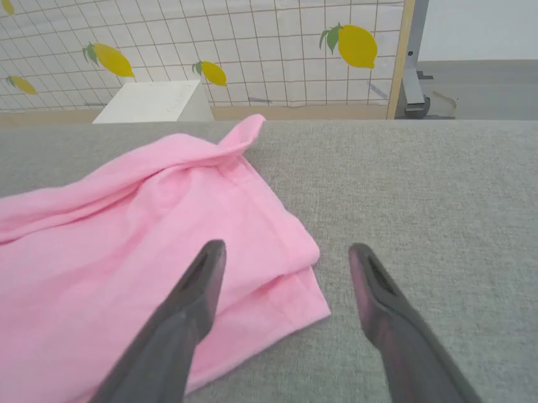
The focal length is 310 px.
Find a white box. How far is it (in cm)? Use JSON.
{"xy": [154, 101], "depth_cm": 74.8}
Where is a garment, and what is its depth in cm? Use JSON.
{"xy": [79, 247], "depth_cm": 18.3}
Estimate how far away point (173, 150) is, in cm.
20.2
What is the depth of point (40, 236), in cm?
18.8
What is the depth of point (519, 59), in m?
0.740
